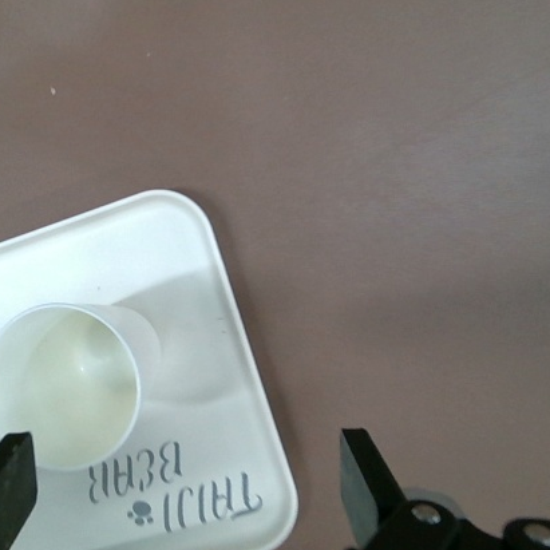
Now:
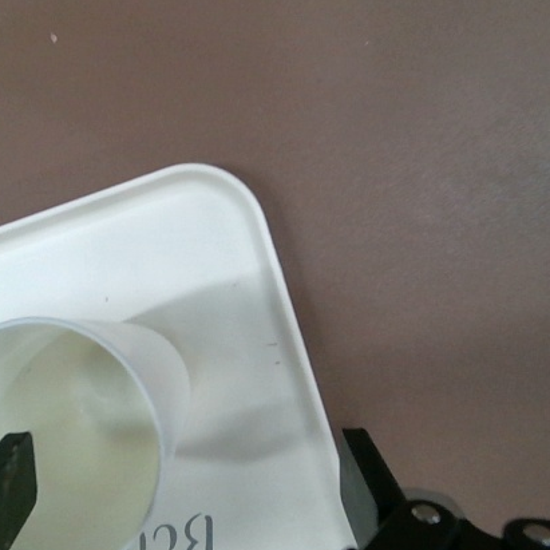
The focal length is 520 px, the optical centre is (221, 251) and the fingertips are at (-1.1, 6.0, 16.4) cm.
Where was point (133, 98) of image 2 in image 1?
[113, 138]
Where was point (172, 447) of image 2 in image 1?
[148, 391]
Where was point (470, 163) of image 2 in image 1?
[358, 187]
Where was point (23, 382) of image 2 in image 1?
[41, 350]
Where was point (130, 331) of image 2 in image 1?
[117, 311]
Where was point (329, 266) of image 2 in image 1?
[259, 262]
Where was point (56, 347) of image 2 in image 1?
[64, 323]
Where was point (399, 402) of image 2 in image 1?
[310, 357]
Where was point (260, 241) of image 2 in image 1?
[208, 245]
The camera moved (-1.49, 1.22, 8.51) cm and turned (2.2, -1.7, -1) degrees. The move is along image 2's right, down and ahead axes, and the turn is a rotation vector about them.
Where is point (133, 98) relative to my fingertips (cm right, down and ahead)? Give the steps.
Same point in image 1: (113, 138)
Lens distortion: small
Corrected for the turn = (113, 138) rotated by (-2.2, 1.7, 1) degrees = (132, 158)
Disparity in y = 158 − 98 = 60 px
Pixels from centre = 158 − 251 = -93 px
Depth = (focal length × move down − pixels from centre × move ahead) ÷ disparity = (520 × 1.22 − (-93) × 8.51) ÷ 60 = (634.4 − (-791.43)) ÷ 60 = 1425.83 ÷ 60 = 23.8 cm
Right of the camera = (x − centre x) × depth ÷ focal length = (133 − 221) × 23.8 ÷ 520 = -4.0 cm
Down from the camera = (y − centre y) × depth ÷ focal length = (98 − 251) × 23.8 ÷ 520 = -7.0 cm
From the fingertips = (right, down, depth) − fingertips = (-4.0, -7.0, 23.8) − (-1.1, 6.0, 16.4) = (-2.9, -13.0, 7.4) cm
Would the fingertips close on that exact spot? no
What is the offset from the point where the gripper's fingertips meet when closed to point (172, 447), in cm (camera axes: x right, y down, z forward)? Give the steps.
Same point in image 1: (148, 391)
Lens distortion: small
Corrected for the turn = (148, 391) rotated by (-2.2, 1.7, 1) degrees = (160, 411)
Disparity in y = 411 − 447 = -36 px
Pixels from centre = 411 − 251 = 160 px
Depth = (focal length × move down − pixels from centre × move ahead) ÷ disparity = (520 × 1.22 − 160 × 8.51) ÷ (-36) = (634.4 − 1361.6) ÷ (-36) = -727.2 ÷ (-36) = 20.2 cm
Right of the camera = (x − centre x) × depth ÷ focal length = (172 − 221) × 20.2 ÷ 520 = -1.9 cm
Down from the camera = (y − centre y) × depth ÷ focal length = (447 − 251) × 20.2 ÷ 520 = 7.6 cm
From the fingertips = (right, down, depth) − fingertips = (-1.9, 7.6, 20.2) − (-1.1, 6.0, 16.4) = (-0.8, 1.6, 3.8) cm
Would the fingertips close on that exact spot? no
